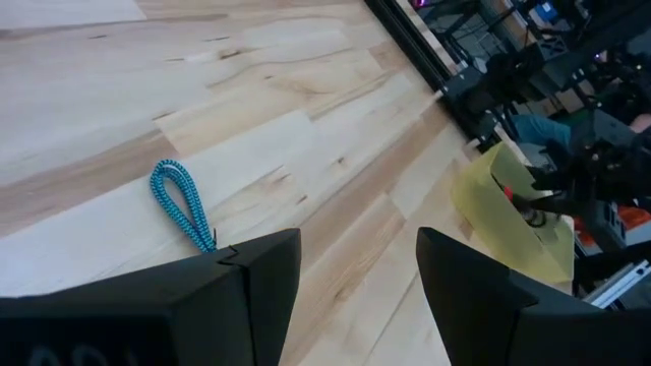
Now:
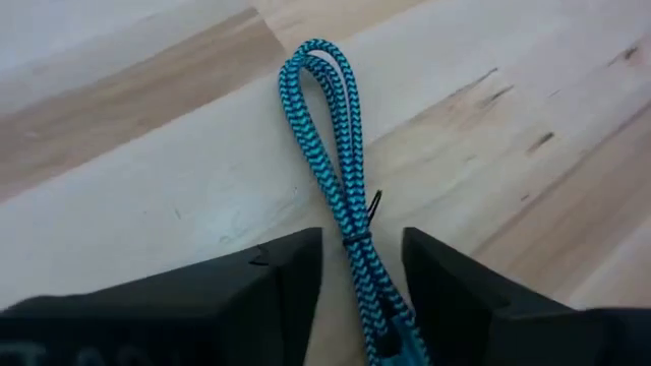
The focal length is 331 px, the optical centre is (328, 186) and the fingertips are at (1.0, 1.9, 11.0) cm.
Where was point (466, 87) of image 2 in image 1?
[268, 174]
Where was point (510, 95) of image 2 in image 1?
[289, 177]
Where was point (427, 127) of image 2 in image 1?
[250, 193]
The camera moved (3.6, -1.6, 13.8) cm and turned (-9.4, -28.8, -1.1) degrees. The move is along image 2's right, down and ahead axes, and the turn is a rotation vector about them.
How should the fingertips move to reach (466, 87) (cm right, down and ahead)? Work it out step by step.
In image 1: (268, 174)
Lens distortion: small
Corrected for the turn = (268, 174) rotated by (9.4, 28.8, 1.1) degrees = (441, 117)
Disparity in y = 117 − 87 = 30 px
Pixels from centre = 117 − 186 = -69 px
Depth = (focal length × move down − pixels from centre × move ahead) ÷ disparity = (331 × (-1.6) − (-69) × 13.8) ÷ 30 = (-529.6 − (-952.2)) ÷ 30 = 422.6 ÷ 30 = 14.1 cm
Right of the camera = (x − centre x) × depth ÷ focal length = (466 − 328) × 14.1 ÷ 331 = 5.9 cm
Down from the camera = (y − centre y) × depth ÷ focal length = (87 − 186) × 14.1 ÷ 331 = -4.2 cm
Offset = (right, down, depth) − fingertips = (5.9, -4.2, 14.1) − (1.0, 1.9, 11.0) = (4.9, -6.1, 3.1) cm
Between the fingers? no
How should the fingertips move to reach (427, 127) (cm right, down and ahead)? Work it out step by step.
In image 1: (250, 193)
Lens distortion: small, but there's too little parallax to triangulate reliably
Depth by eye ≈ 12.7 cm
Right of the camera = (x − centre x) × depth ÷ focal length = (427 − 328) × 12.7 ÷ 331 = 3.8 cm
Down from the camera = (y − centre y) × depth ÷ focal length = (127 − 186) × 12.7 ÷ 331 = -2.3 cm
Offset = (right, down, depth) − fingertips = (3.8, -2.3, 12.7) − (1.0, 1.9, 11.0) = (2.8, -4.2, 1.7) cm
Between the fingers? no
